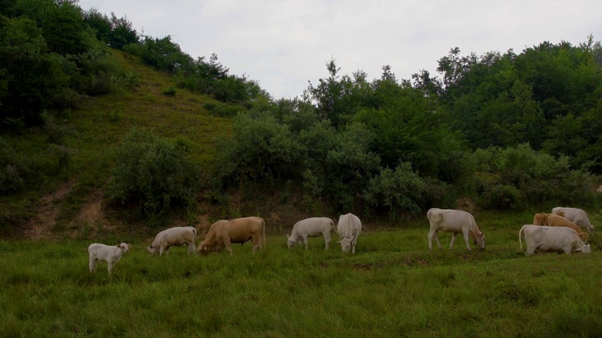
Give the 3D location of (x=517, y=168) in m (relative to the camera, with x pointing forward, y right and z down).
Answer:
(26.65, 13.42, -0.05)

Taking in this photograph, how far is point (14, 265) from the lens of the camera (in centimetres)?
1251

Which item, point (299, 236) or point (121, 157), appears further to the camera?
point (121, 157)

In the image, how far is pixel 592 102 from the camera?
52.6 meters

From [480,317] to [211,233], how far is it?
36.0 ft

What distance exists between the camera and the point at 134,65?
53424mm

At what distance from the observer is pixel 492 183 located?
26.3m

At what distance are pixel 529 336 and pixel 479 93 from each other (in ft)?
205

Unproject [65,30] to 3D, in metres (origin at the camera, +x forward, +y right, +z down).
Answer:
(39.71, -19.74, -11.72)

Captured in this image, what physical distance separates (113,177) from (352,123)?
14912mm

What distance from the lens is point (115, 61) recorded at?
4480 cm

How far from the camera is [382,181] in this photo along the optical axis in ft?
77.6

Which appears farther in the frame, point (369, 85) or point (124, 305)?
point (369, 85)

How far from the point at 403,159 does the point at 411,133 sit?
5.75 feet

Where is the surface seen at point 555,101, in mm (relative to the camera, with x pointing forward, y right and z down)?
(53430, 31744, -8427)

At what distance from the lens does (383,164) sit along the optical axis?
26891mm

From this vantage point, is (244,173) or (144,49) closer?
(244,173)

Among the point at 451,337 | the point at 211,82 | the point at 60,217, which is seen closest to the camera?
the point at 451,337

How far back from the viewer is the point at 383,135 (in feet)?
88.9

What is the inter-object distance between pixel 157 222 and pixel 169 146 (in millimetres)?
4160

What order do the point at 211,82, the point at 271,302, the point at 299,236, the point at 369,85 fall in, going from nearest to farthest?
1. the point at 271,302
2. the point at 299,236
3. the point at 369,85
4. the point at 211,82

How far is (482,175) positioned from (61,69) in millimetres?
31561

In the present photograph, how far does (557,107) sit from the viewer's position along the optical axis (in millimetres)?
53729
